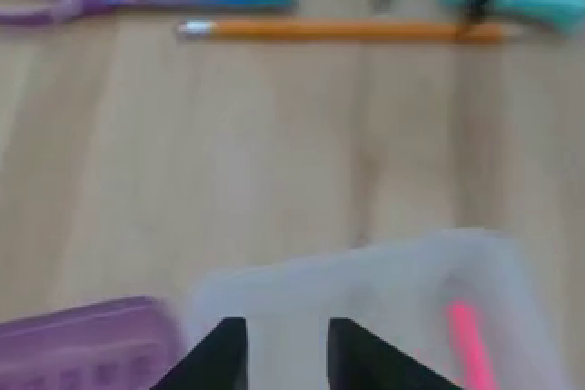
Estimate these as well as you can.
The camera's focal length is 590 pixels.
If a pointer landed on the pink pencil at <459, 311> when it was meant for the orange pencil at <234, 29>, which direction would correct it, right or left?
Answer:
left
With a barrier placed midway between the pink pencil at <459, 311> and the orange pencil at <234, 29>, which side of it in the image, right or left, would the arm reach to grab the orange pencil at <234, 29>?
Answer:
left
If the photo is rotated 90 degrees clockwise, which ends up farther right: the orange pencil at <234, 29> or the pink pencil at <459, 311>?
Answer:
the orange pencil
